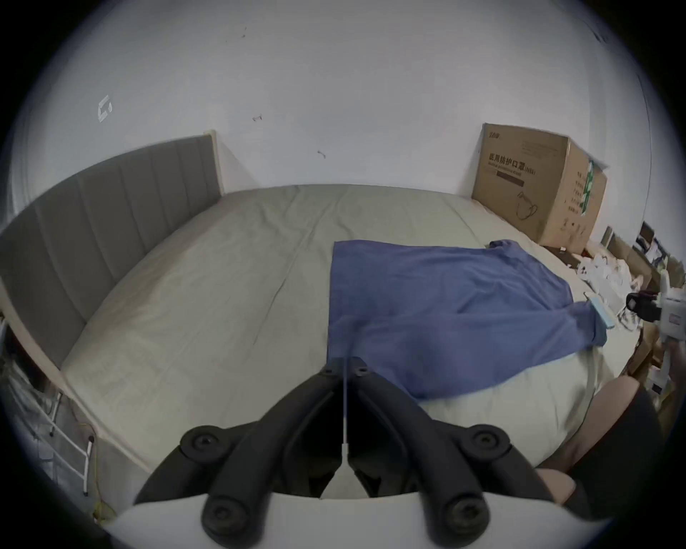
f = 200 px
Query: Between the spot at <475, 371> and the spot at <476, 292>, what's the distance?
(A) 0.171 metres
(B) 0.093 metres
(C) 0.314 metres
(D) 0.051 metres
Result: (A)
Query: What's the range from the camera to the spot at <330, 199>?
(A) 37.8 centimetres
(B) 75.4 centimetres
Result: (B)
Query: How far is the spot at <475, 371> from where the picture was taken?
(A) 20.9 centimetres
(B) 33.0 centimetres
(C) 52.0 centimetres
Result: (A)
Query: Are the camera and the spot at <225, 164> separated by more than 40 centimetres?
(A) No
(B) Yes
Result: (B)
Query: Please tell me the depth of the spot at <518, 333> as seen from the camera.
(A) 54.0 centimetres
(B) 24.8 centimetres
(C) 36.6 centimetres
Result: (B)
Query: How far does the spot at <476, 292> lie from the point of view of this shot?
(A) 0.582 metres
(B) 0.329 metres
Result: (B)
